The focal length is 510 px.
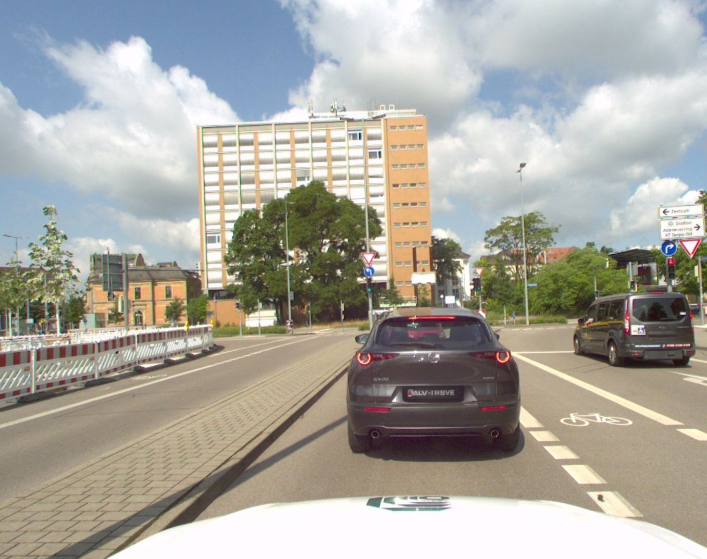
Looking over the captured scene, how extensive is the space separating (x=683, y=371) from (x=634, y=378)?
178cm

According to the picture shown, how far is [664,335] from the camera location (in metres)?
11.2

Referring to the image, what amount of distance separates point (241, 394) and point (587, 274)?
174 feet

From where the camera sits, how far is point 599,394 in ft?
26.5

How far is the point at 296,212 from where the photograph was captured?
228 ft

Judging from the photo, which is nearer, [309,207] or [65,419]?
[65,419]

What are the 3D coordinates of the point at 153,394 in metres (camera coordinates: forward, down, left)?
(10.54, 2.31, 3.99)

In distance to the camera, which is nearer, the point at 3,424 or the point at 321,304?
the point at 3,424

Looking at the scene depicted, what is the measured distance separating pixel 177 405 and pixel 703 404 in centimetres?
836

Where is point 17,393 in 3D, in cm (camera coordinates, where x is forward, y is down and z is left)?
(1078, 229, 669)

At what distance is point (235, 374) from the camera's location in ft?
42.9

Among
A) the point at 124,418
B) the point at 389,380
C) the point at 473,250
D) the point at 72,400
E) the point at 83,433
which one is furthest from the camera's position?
the point at 473,250

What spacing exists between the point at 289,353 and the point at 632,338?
12.0 metres

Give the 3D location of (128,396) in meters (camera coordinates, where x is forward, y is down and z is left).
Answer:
(10.57, 2.34, 4.47)

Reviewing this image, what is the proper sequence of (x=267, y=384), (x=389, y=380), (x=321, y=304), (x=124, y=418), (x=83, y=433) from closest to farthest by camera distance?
(x=389, y=380) → (x=83, y=433) → (x=124, y=418) → (x=267, y=384) → (x=321, y=304)

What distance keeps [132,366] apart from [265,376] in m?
5.26

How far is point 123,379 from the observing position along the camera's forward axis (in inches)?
552

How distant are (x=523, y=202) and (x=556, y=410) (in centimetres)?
3446

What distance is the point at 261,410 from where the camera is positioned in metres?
7.17

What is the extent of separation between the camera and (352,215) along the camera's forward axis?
70653 millimetres

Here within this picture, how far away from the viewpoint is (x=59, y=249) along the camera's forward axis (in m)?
20.0

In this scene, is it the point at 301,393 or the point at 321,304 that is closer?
the point at 301,393

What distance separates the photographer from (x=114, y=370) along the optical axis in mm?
14207
